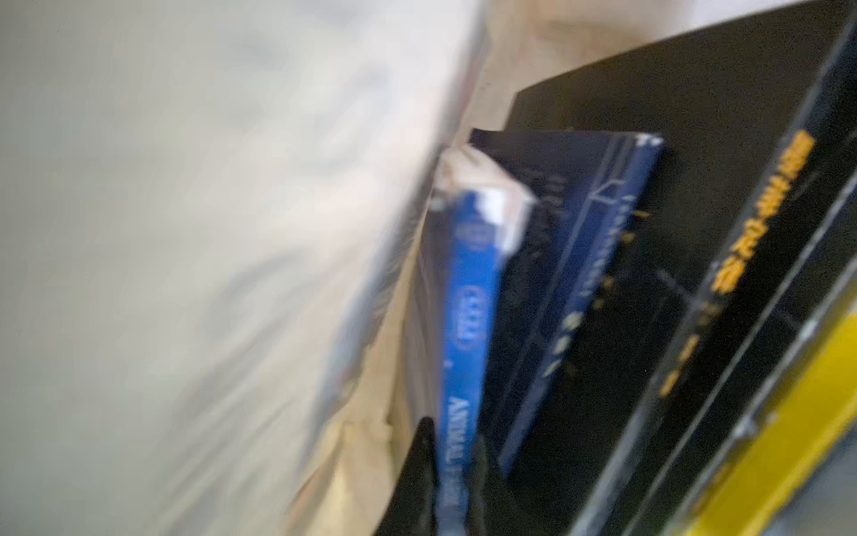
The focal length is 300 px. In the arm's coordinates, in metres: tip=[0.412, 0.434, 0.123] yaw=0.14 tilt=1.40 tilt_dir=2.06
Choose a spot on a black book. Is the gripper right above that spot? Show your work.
Black book: at (696, 232)
Where the gripper would land: (533, 446)
Gap right in the image ~ 0.074 m
Gap up in the image ~ 0.033 m
Image right, in the arm's axes = (cos(yaw), sin(yaw)) = (cos(0.14), sin(0.14)) = (0.990, 0.140)
Image up, in the arm's axes = (-sin(yaw), cos(yaw)) = (-0.140, 0.990)
Move = gap right * image right + gap up * image up = 0.074 * (0.990, 0.140) + 0.033 * (-0.140, 0.990) = (0.069, 0.043) m
New position = tip + move = (0.412, 0.434) + (0.069, 0.043) = (0.481, 0.477) m
Length of the move = sqrt(0.069**2 + 0.043**2) = 0.081 m
Lined up (within 0.02 m)? 0.081 >= 0.02, so no
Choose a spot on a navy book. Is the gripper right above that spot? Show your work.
Navy book: at (580, 261)
Where the gripper would land: (533, 446)
Gap right in the image ~ 0.048 m
Gap up in the image ~ 0.041 m
Image right, in the arm's axes = (cos(yaw), sin(yaw)) = (cos(0.14), sin(0.14)) = (0.990, 0.140)
Image up, in the arm's axes = (-sin(yaw), cos(yaw)) = (-0.140, 0.990)
Move = gap right * image right + gap up * image up = 0.048 * (0.990, 0.140) + 0.041 * (-0.140, 0.990) = (0.042, 0.047) m
New position = tip + move = (0.412, 0.434) + (0.042, 0.047) = (0.454, 0.481) m
Length of the move = sqrt(0.042**2 + 0.047**2) = 0.063 m
Lined up (within 0.02 m)? 0.063 >= 0.02, so no
